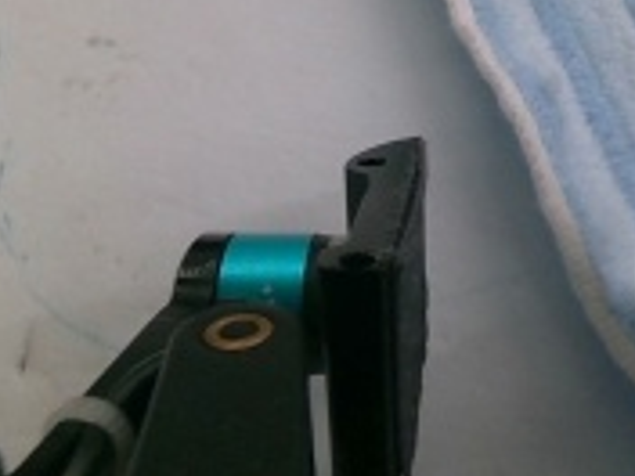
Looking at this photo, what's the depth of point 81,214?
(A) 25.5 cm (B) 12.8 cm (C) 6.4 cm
B
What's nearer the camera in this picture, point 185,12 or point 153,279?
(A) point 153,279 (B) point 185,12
A
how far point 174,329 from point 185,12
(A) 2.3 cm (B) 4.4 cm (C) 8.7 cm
C
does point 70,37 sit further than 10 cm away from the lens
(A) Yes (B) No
A
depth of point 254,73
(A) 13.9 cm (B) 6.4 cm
A
